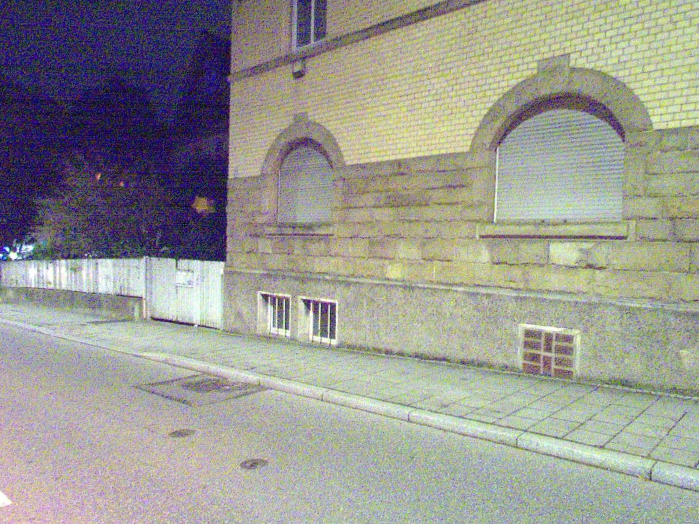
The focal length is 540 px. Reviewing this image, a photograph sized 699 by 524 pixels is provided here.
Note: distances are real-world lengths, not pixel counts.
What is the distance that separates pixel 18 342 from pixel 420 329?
27.4 feet

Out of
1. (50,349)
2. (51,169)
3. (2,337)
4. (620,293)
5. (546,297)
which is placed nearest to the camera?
(620,293)

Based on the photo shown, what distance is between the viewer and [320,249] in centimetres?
908

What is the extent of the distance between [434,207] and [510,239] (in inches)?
49.6

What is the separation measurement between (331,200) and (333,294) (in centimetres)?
160

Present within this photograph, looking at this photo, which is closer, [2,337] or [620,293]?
[620,293]

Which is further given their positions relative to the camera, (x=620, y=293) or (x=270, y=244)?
(x=270, y=244)

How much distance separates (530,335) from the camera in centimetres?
637

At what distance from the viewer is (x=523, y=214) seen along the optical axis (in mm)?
6772

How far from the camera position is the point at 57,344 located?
1060 centimetres

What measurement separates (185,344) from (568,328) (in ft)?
21.9

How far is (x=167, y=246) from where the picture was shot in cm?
1889

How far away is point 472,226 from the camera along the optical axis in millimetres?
7037

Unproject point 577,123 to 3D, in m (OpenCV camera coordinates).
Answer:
(2.73, -1.61, 6.28)

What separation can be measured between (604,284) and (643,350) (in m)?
0.79

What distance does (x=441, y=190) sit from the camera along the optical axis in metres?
7.37

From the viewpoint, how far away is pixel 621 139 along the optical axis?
233 inches

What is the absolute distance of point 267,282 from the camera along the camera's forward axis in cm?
1005

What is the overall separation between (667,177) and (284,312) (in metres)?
7.11

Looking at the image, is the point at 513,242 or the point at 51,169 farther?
the point at 51,169

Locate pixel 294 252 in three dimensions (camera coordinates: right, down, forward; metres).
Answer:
(-0.96, -0.18, 9.64)

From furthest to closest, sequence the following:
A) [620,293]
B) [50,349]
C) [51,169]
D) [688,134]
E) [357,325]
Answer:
[51,169]
[50,349]
[357,325]
[620,293]
[688,134]

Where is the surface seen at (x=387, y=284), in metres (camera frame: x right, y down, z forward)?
(0.57, 0.32, 8.04)
